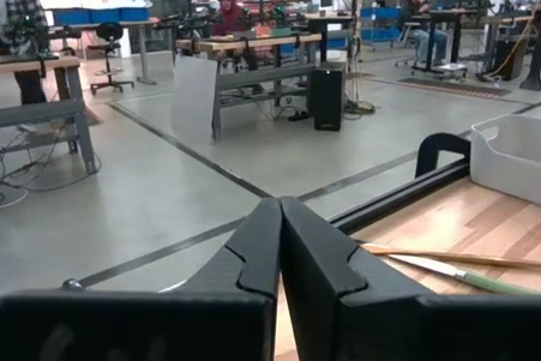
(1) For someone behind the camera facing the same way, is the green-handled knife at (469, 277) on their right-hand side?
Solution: yes
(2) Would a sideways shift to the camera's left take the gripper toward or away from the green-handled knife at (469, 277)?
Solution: away from
